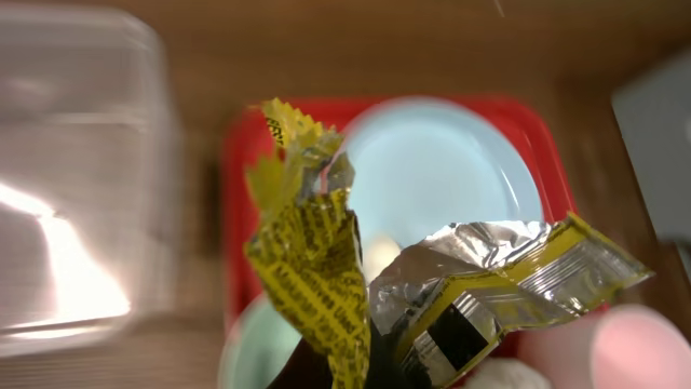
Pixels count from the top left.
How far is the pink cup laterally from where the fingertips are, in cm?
16.2 right

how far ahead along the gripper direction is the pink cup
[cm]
7.4

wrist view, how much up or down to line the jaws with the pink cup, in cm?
10.1 down

